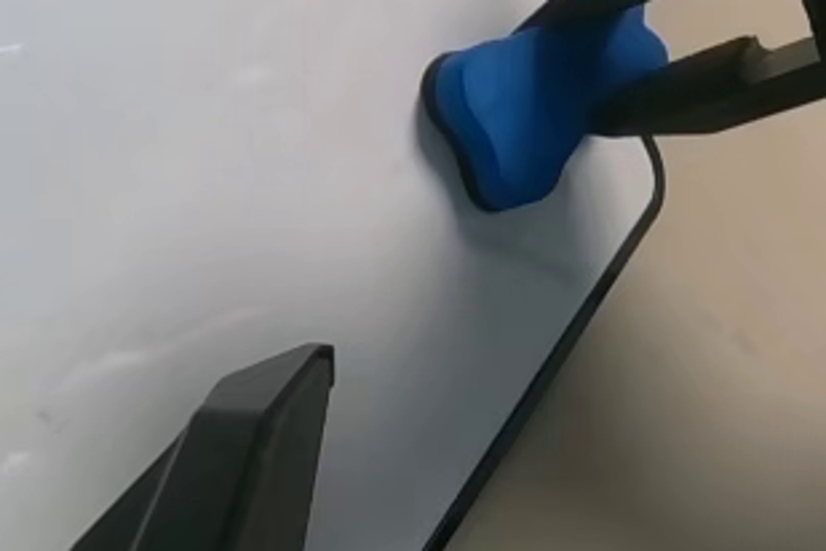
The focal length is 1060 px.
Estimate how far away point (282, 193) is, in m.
0.216
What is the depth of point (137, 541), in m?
0.085
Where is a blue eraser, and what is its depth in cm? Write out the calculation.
Location: (509, 100)
Edges: (529, 30), (571, 154)
Span in pixels = sqrt((571 - 529)^2 + (154 - 30)^2) = 131 px
Physical span ≈ 3.4 cm
Depth = focal length * physical span / span in pixels = 1060 * 3.4 / 131 = 27.5 cm
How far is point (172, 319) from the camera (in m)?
0.190
